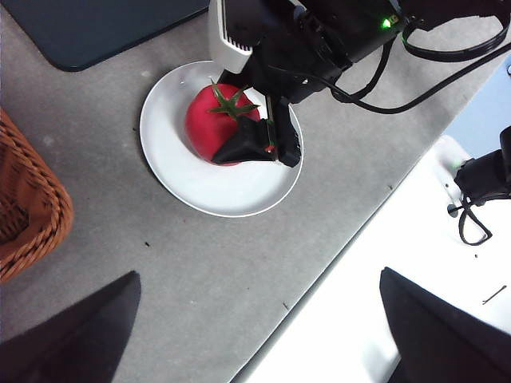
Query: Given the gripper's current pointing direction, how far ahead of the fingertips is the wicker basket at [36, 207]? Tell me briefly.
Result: Approximately 169 millimetres.
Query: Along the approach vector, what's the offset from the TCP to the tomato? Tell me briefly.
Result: Roughly 251 millimetres ahead of the tips.
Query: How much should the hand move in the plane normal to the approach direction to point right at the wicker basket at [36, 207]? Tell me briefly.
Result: You'd move 184 millimetres left and 45 millimetres down.
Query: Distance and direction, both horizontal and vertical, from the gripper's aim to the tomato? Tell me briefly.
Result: About 51 millimetres left and 10 millimetres up.
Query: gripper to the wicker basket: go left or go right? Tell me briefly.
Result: Left for the wicker basket.
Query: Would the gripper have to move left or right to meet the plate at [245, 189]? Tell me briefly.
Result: Left, as far as I can tell.
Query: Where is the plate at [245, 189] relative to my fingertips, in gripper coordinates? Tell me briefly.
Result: You'd move 19 millimetres left, 69 millimetres down and 279 millimetres forward.
